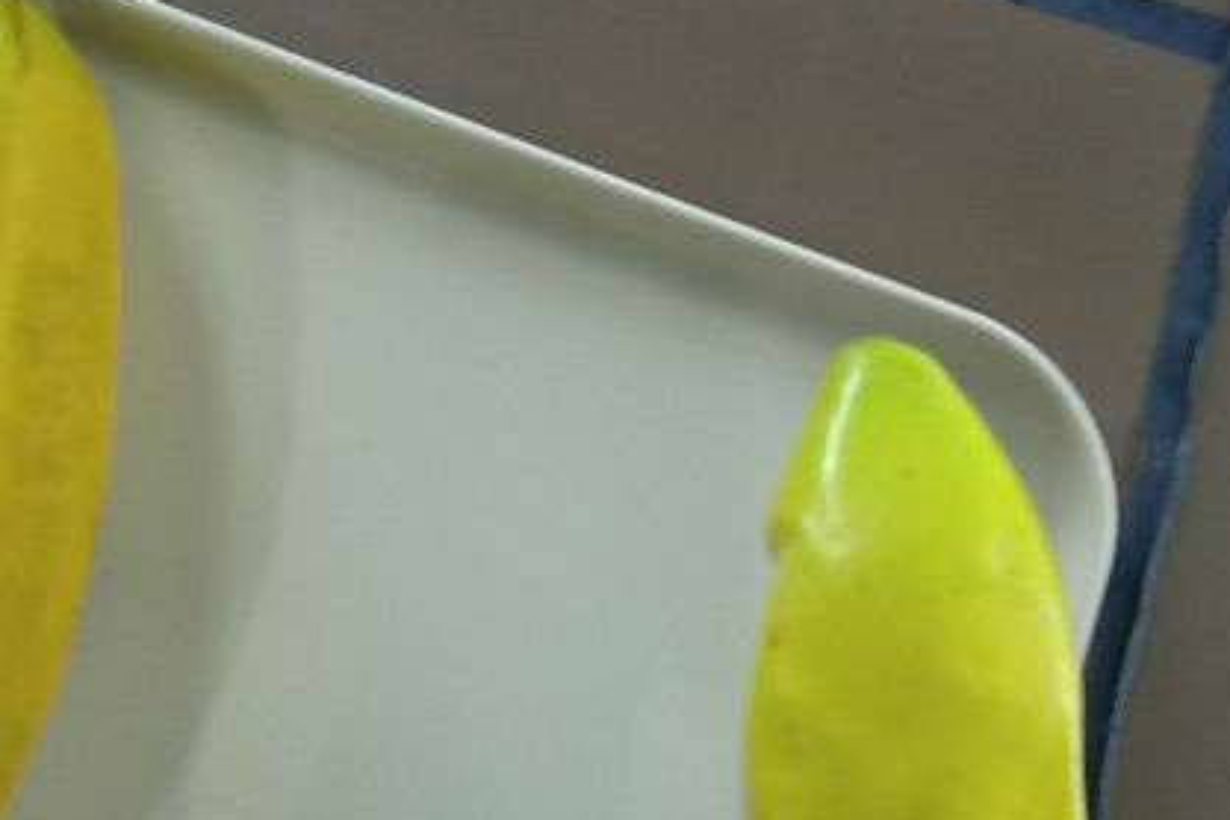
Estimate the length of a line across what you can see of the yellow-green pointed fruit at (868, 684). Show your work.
Real size ≈ 3.4 cm
Opposite edges: (753, 689), (1077, 677)
Size in the image = √((1077 - 753)² + (689 - 677)²) = 324 px
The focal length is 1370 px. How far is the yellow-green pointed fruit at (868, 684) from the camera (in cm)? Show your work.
Distance from the camera = focal length · real size / size in the image = 1370 · 3.4 / 324 = 14.4 cm
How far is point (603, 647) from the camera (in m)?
0.226
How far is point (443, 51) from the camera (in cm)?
25.0
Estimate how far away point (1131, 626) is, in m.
0.233
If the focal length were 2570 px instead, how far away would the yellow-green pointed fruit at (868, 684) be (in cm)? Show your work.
Distance from the camera = focal length · real size / size in the image = 2570 · 3.4 / 324 = 27.0 cm
